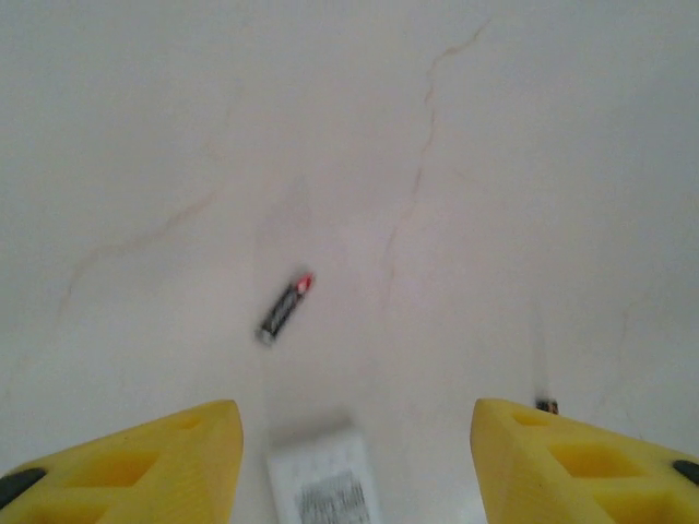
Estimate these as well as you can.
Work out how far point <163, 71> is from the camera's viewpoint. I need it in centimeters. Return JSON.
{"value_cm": 23.3}
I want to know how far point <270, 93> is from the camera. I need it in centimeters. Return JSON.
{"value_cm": 24.6}
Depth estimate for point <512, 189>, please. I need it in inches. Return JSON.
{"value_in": 10.9}
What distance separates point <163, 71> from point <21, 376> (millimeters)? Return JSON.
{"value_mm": 167}
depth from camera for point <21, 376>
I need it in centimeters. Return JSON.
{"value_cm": 18.8}
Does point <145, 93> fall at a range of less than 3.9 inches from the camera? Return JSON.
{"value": false}
